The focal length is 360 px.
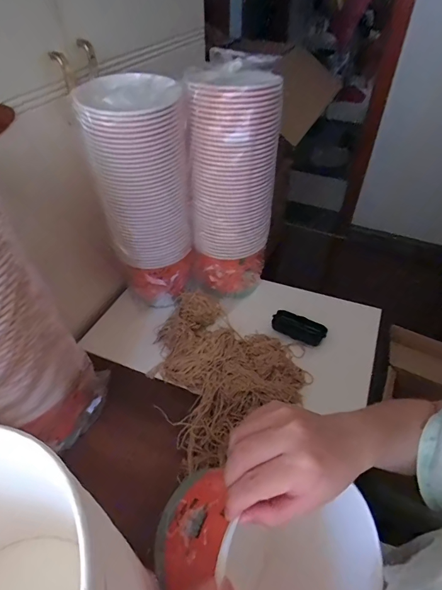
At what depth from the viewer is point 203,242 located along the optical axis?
0.723 meters

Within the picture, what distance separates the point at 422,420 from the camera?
38.0cm

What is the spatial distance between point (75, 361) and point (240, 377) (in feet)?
0.872

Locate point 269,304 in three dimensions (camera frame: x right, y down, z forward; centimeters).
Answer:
(11.9, 2.2, 87.4)

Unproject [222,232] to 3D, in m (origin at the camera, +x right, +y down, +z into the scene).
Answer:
(0.003, -0.122, 0.702)

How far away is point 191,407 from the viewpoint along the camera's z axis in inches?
24.94

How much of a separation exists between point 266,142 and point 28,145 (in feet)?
1.452

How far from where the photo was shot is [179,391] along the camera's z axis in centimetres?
66.5

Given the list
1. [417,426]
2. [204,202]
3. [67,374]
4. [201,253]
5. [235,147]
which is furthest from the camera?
[201,253]

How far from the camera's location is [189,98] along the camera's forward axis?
55.3 centimetres

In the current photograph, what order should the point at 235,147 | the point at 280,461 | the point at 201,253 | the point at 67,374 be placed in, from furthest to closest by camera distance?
the point at 201,253
the point at 235,147
the point at 67,374
the point at 280,461

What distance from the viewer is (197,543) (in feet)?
0.883

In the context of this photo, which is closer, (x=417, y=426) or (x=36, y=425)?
(x=417, y=426)

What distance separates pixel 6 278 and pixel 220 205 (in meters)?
0.396

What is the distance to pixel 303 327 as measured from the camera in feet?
2.461

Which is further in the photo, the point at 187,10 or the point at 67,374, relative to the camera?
the point at 187,10

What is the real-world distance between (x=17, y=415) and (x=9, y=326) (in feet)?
0.464

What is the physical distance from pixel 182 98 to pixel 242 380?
46.4 cm

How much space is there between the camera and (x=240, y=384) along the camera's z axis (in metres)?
0.600

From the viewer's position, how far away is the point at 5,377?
42.0cm

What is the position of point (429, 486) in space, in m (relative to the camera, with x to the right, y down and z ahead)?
(0.195, 0.179, 0.336)

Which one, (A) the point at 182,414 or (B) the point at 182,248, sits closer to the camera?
(A) the point at 182,414

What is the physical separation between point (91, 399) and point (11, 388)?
177 millimetres
